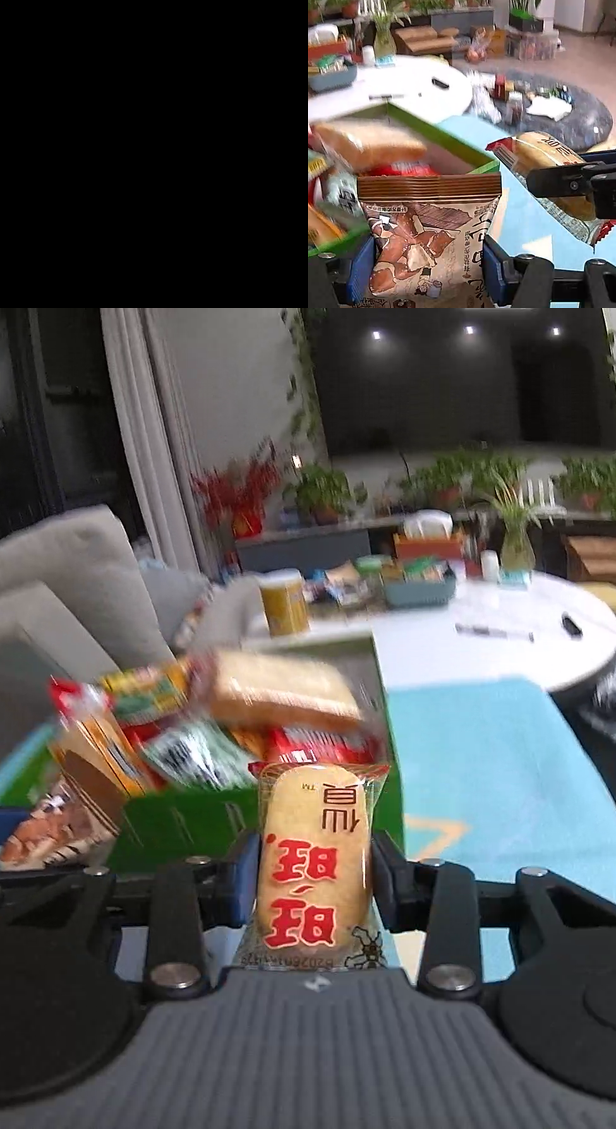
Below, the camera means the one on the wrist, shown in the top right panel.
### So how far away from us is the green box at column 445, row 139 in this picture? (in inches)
Depth: 14.8 inches.

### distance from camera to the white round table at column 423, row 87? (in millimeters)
961 millimeters, roughly.

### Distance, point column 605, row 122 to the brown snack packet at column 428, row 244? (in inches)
Around 40.5 inches.

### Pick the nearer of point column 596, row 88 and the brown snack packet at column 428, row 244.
The brown snack packet at column 428, row 244 sits closer.

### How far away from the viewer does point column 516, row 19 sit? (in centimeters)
It's about 271.5 centimeters away.

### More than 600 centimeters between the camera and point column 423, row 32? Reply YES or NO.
NO

